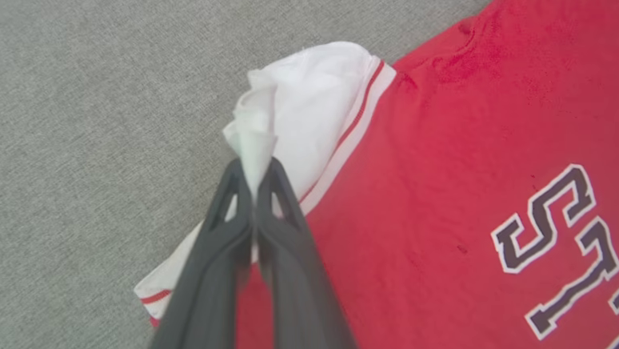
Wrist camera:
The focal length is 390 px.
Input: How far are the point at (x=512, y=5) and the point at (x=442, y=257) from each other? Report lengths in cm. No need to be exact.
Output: Estimated: 16cm.
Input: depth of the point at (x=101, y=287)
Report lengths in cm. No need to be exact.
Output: The depth is 18cm.
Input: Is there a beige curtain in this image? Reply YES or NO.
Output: NO.
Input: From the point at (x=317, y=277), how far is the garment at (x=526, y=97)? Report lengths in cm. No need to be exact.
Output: That's roughly 21cm.
